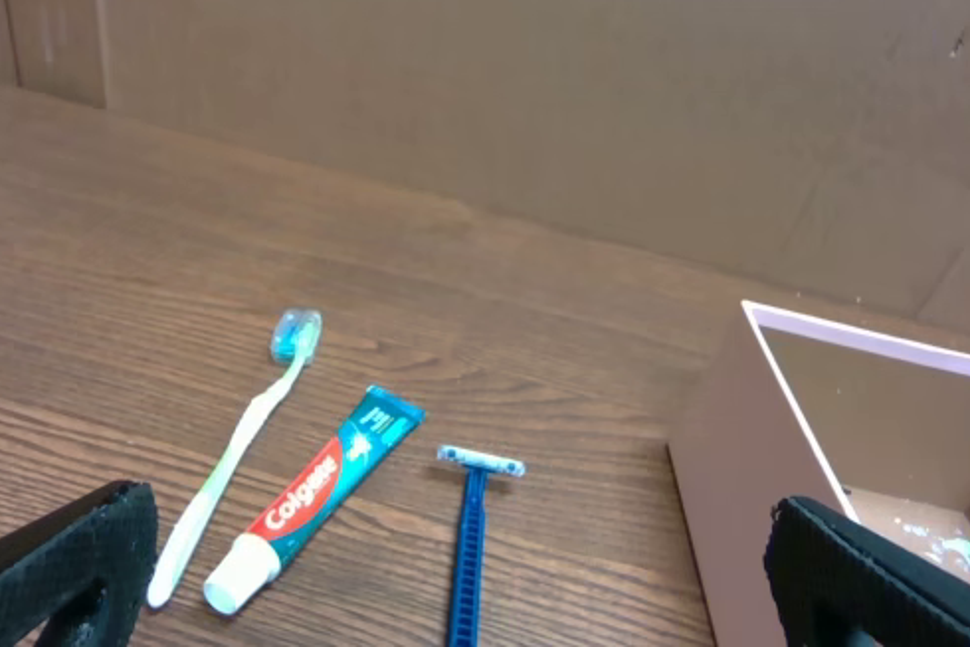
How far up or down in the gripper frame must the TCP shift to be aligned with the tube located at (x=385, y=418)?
down: 0.135 meters
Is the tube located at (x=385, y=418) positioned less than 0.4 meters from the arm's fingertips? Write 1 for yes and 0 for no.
1
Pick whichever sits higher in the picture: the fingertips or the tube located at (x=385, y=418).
the tube located at (x=385, y=418)
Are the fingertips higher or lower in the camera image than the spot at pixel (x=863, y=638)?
higher
